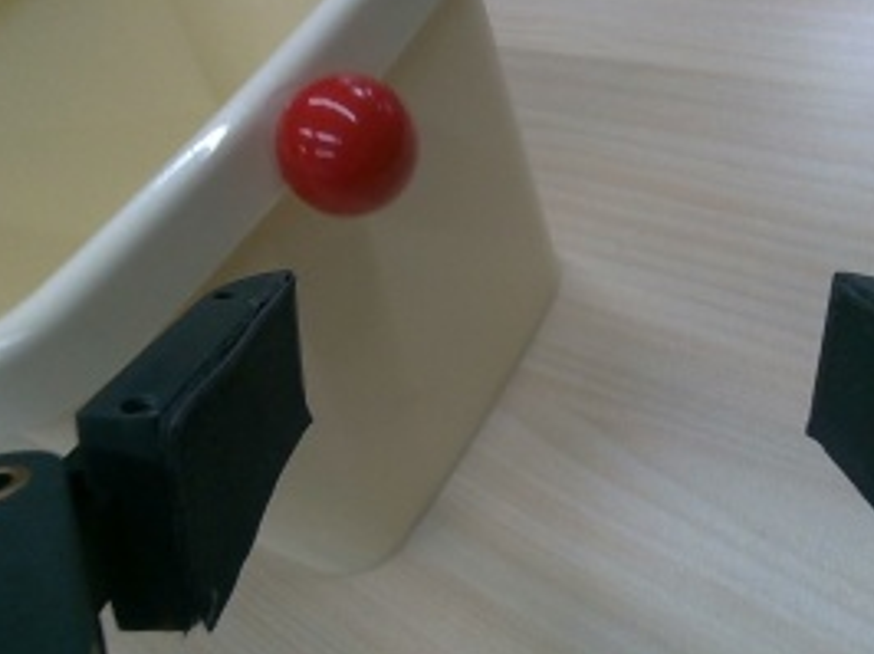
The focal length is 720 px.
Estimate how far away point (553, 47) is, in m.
0.355
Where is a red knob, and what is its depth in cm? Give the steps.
Location: (343, 139)
Edges: (346, 73), (346, 215)
Size in the image = 215 − 73 = 142 px
Real size ≈ 2.5 cm
Distance from the camera = focal length × real size / size in the image = 720 × 2.5 / 142 = 12.7 cm
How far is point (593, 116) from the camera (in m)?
0.316
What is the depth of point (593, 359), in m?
0.243
